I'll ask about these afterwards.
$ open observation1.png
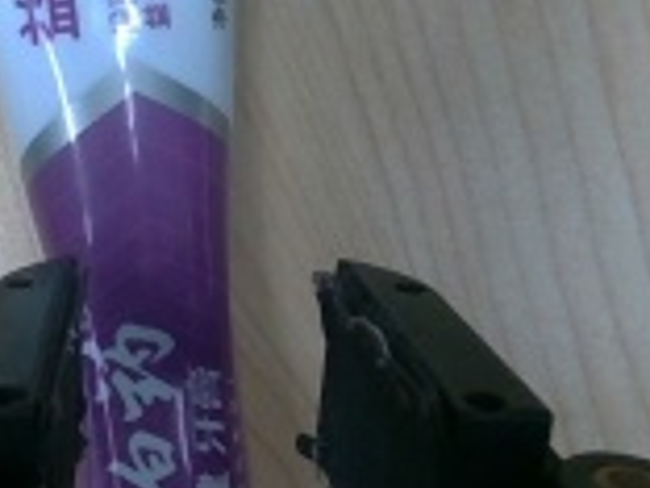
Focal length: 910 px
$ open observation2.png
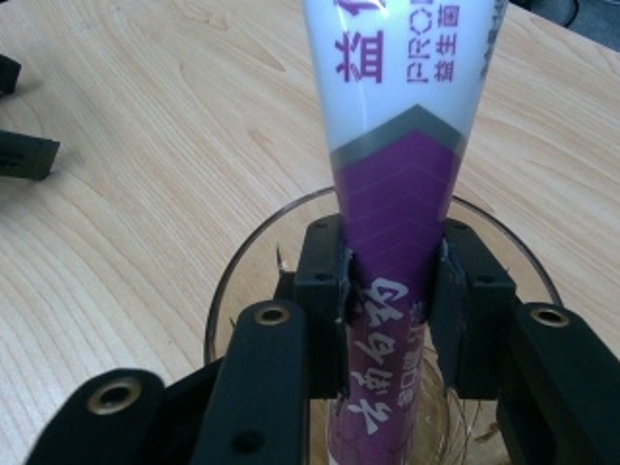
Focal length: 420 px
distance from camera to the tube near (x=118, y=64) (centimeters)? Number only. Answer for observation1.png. 11.7
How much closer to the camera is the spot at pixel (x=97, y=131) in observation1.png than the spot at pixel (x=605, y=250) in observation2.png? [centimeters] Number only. 9.0
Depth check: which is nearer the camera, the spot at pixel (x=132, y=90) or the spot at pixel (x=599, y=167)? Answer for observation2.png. spot at pixel (x=599, y=167)
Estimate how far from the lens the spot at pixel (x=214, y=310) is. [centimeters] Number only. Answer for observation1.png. 12.4
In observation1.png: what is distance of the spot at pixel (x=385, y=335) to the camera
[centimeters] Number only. 9.1
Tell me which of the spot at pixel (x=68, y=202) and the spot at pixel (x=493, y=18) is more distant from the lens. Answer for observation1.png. spot at pixel (x=493, y=18)
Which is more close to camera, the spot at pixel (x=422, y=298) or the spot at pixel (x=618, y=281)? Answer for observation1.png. spot at pixel (x=422, y=298)
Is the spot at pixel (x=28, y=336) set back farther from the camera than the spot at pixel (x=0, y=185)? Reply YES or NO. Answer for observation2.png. NO
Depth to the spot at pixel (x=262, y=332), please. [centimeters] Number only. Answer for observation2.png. 6.8
